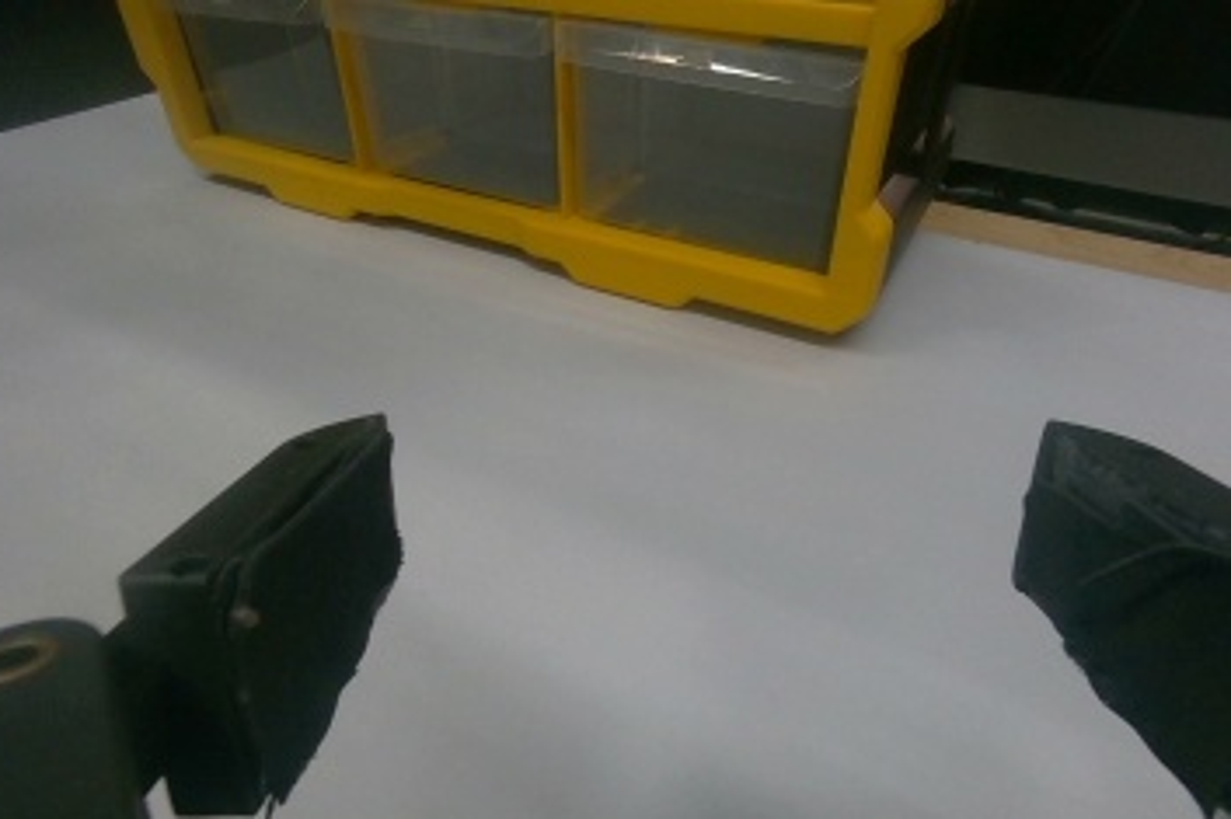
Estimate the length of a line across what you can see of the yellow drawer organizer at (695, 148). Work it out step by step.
Actual span ~ 38.9 cm
Edges: (200, 165), (939, 165)
Apparent span = 939 - 200 = 739 px
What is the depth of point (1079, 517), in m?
0.080
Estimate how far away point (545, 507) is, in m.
0.228
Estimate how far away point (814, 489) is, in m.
0.234
